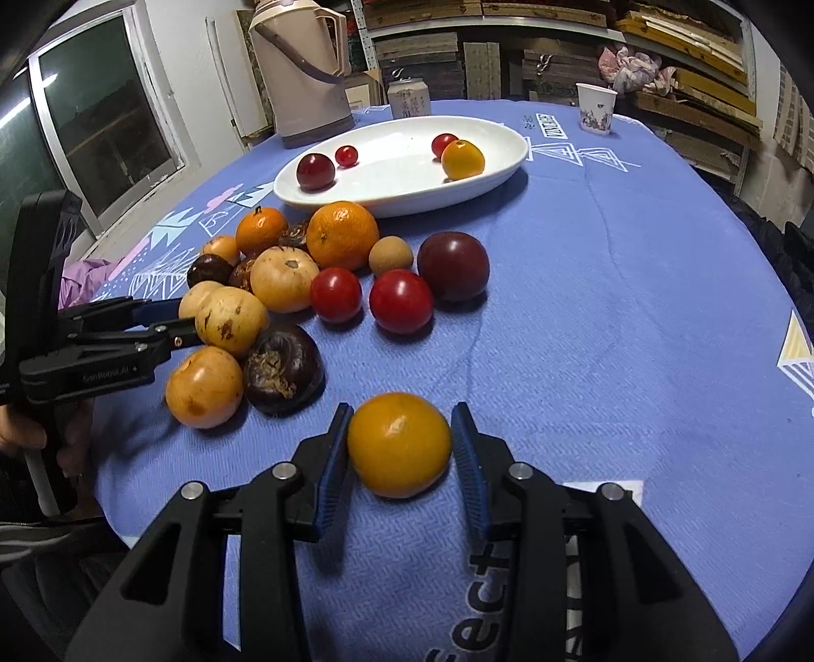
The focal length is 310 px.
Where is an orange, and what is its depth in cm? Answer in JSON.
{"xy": [400, 440], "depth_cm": 9.4}
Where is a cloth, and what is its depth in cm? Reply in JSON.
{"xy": [637, 341], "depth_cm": 13.1}
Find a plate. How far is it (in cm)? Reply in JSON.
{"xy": [397, 177], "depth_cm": 28.1}
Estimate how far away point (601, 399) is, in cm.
11.8
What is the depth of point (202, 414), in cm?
12.2
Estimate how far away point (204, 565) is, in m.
0.04
